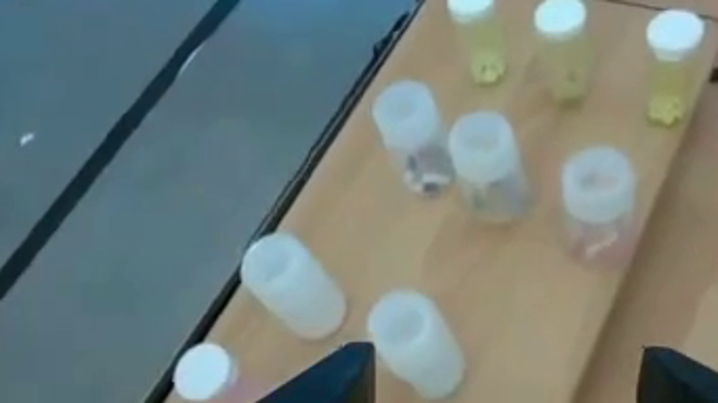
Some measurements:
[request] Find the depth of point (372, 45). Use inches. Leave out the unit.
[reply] 73.2
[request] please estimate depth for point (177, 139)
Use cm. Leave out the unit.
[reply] 189.7
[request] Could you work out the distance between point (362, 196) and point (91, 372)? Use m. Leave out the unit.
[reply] 1.368
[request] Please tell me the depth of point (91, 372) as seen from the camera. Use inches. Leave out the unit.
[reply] 62.1
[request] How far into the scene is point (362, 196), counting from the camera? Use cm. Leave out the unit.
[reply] 40.7
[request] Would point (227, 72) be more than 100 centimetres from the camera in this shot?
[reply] yes
